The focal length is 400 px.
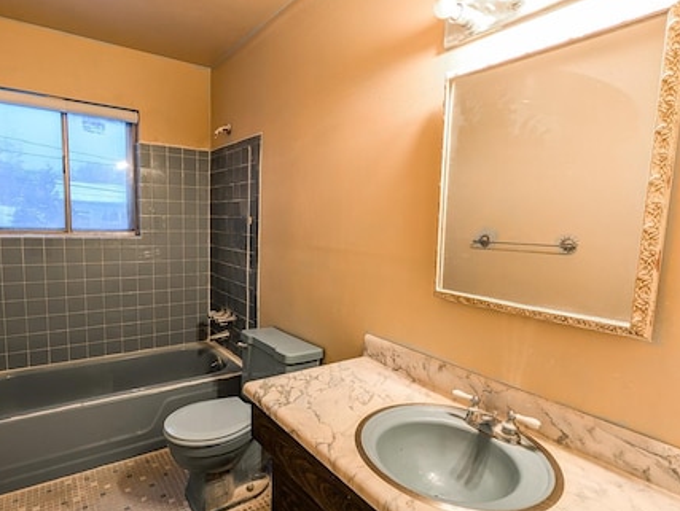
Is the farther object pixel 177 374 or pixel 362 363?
pixel 177 374

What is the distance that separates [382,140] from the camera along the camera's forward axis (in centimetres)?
158

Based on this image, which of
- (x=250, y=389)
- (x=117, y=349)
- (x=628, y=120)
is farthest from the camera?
(x=117, y=349)

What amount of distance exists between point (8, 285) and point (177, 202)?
1207 millimetres

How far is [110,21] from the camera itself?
2229 millimetres

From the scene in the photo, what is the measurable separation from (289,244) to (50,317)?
5.79 feet

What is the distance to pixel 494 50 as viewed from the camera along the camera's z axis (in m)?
1.24

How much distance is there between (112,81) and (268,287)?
5.80 feet

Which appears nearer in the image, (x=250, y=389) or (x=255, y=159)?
(x=250, y=389)

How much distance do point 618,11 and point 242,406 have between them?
1.97m

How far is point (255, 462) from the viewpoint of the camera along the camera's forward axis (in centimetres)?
199

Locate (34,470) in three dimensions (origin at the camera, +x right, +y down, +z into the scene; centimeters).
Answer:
(-154, 108, 181)

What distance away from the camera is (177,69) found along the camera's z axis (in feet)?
9.30

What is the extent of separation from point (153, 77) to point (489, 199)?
257 cm

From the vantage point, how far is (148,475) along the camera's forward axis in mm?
1975

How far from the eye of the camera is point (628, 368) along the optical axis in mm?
998

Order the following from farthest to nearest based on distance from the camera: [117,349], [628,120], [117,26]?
1. [117,349]
2. [117,26]
3. [628,120]

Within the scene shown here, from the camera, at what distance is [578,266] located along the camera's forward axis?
3.50 feet

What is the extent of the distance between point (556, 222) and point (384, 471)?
78 cm

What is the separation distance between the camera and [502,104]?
121 centimetres

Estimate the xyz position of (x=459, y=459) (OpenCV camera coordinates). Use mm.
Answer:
(328, 579, 1138)

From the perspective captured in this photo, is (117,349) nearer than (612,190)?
No

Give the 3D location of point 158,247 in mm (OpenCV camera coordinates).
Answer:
(-1382, -54, 2860)
